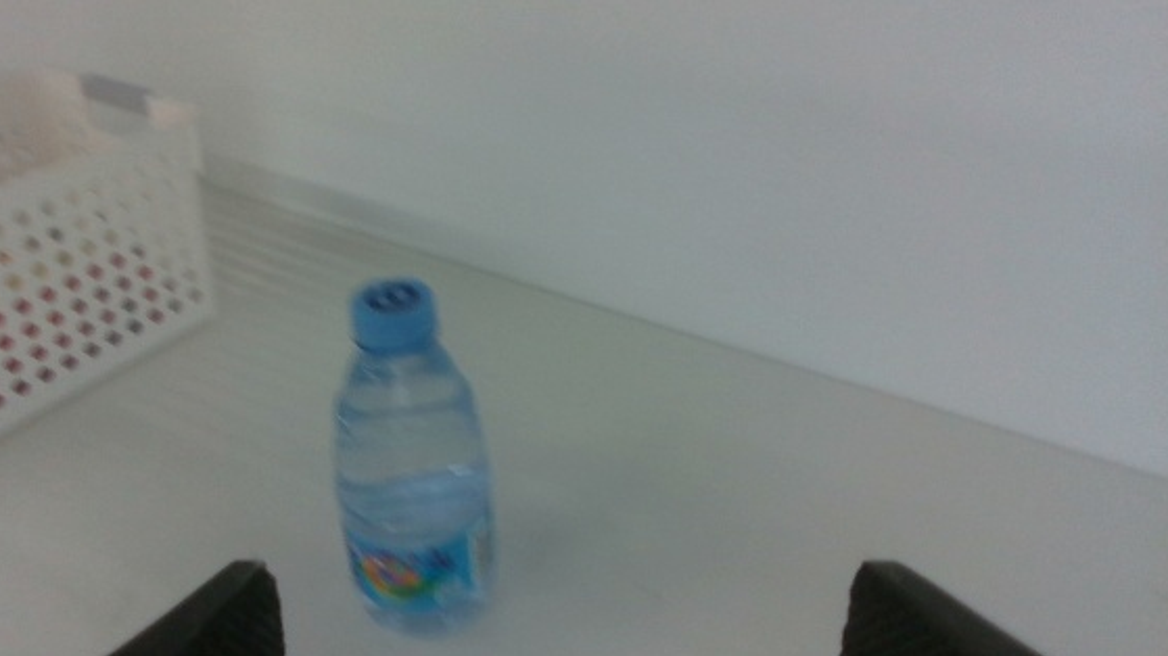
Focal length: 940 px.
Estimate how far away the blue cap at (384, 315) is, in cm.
34.0
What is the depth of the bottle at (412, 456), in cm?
36.8
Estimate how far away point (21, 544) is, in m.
0.48
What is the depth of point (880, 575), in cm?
10.9
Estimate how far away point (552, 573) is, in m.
0.45
